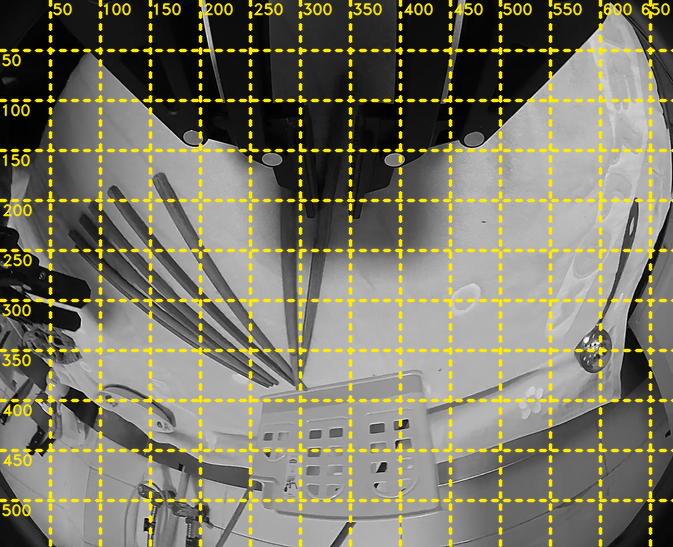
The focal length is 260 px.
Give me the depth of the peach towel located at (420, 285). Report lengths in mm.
162 millimeters
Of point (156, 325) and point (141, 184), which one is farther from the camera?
point (156, 325)
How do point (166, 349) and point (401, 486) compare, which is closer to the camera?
point (401, 486)
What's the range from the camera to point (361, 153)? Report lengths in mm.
75 millimeters
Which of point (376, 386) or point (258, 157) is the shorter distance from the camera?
point (258, 157)
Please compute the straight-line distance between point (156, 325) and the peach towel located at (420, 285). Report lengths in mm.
232 millimeters
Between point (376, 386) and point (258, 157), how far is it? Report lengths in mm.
228 millimeters
